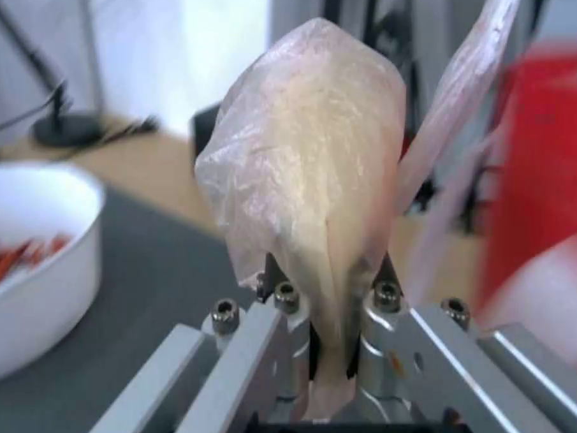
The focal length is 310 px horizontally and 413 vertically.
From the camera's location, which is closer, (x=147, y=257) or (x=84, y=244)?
(x=84, y=244)

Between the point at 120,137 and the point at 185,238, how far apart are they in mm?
425

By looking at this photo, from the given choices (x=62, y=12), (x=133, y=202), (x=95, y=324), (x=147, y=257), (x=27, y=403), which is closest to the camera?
(x=27, y=403)

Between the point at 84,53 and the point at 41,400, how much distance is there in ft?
2.576

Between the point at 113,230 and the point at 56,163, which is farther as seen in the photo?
the point at 56,163

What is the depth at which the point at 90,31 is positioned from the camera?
84.6cm

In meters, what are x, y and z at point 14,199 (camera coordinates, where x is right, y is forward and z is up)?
(-0.381, 0.433, 0.018)

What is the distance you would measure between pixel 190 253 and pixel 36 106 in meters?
0.822

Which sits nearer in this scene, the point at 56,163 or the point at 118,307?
the point at 118,307

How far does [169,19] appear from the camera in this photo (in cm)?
73.6

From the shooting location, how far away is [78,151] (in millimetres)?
743

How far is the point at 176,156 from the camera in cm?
79.2

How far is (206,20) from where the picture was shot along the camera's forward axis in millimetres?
697

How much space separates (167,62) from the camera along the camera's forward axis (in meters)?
0.776

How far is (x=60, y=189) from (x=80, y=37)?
0.582 meters

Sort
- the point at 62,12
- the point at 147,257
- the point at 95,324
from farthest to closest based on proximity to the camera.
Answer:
the point at 62,12
the point at 147,257
the point at 95,324

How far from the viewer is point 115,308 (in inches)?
16.52

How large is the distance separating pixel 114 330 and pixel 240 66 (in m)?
0.490

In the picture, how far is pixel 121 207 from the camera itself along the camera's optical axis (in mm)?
595

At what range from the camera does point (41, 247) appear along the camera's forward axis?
442 mm

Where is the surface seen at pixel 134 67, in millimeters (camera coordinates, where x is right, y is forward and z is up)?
(-405, 822, 295)

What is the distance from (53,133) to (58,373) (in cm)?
57.4

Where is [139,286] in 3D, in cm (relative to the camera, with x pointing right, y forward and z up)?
(-21.7, 45.5, -7.6)
